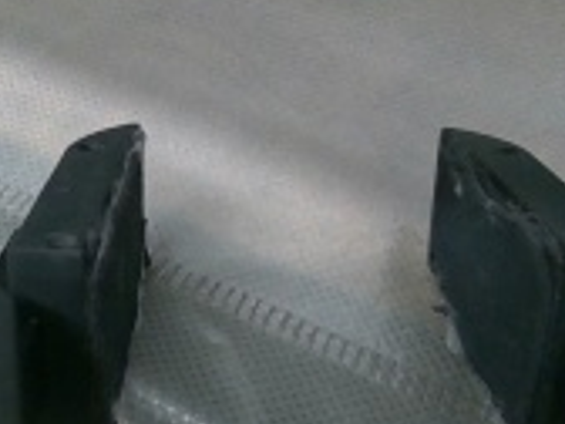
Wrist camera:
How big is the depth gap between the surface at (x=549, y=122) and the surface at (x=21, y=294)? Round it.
2 inches
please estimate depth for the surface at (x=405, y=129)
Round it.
4 inches
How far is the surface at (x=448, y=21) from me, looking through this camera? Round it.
5 inches
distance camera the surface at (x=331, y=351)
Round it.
4 inches
